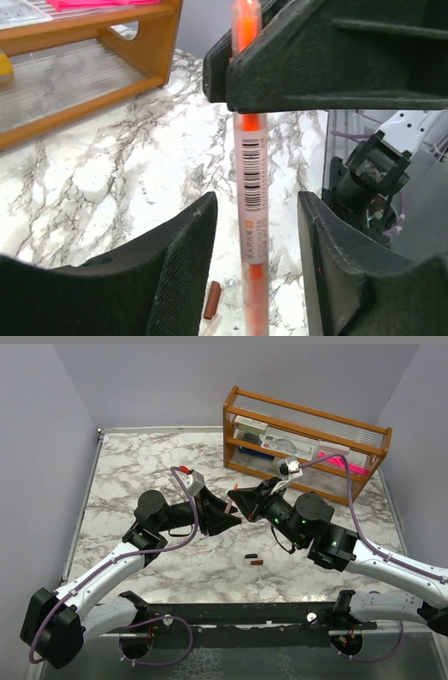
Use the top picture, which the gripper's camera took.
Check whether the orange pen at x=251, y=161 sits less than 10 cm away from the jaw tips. yes
